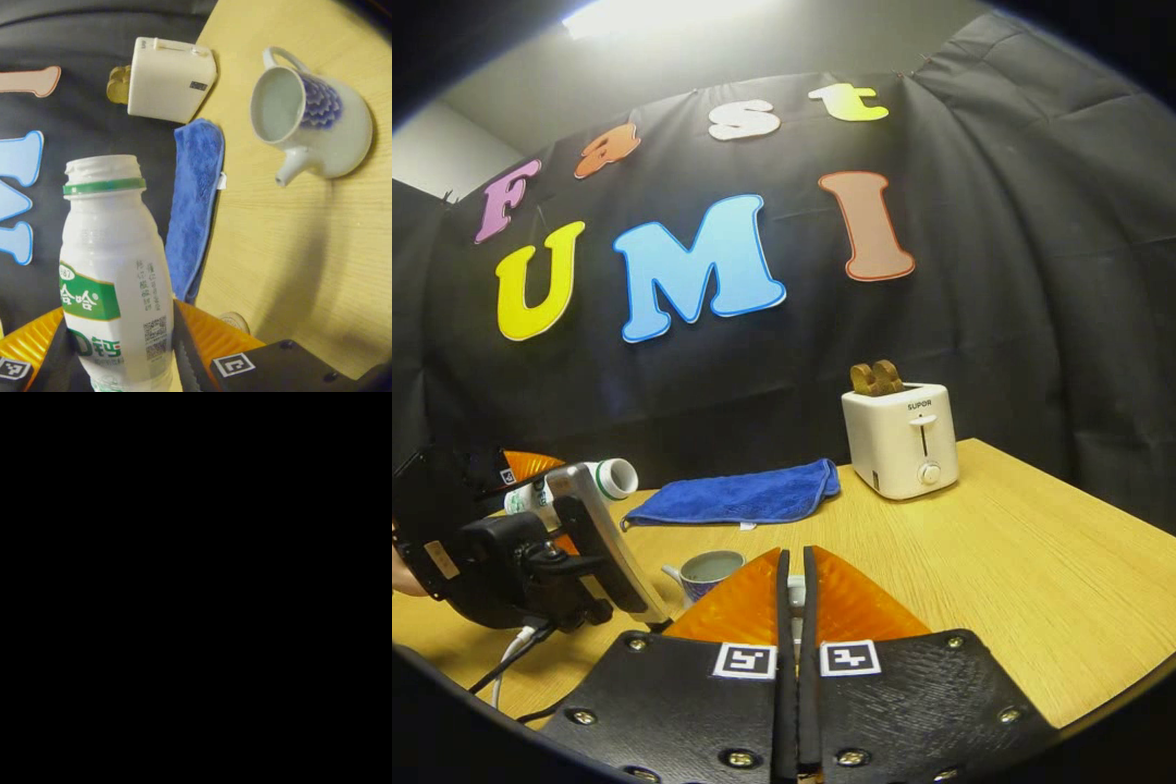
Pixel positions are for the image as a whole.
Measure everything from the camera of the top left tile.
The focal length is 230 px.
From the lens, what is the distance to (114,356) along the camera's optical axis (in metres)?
0.078

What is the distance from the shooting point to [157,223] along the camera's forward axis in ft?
1.841

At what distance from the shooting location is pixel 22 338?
0.206 feet

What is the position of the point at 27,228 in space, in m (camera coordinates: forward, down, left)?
(0.437, 0.091, 0.409)

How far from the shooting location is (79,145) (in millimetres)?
504

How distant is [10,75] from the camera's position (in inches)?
17.57

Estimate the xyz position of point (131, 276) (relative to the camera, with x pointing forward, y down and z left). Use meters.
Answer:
(0.085, 0.038, 0.025)

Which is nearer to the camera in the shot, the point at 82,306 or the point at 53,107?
the point at 82,306

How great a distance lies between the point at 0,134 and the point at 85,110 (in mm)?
261

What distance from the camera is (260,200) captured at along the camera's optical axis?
272 millimetres

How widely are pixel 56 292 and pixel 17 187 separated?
0.334 meters

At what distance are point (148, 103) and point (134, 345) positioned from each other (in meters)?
0.500

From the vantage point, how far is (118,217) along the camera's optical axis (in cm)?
8.9

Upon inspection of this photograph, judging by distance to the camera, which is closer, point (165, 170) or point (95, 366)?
point (95, 366)

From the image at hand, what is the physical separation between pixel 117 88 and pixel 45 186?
0.327 metres

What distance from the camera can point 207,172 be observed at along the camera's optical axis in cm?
37.7

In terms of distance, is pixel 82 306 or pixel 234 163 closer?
pixel 82 306
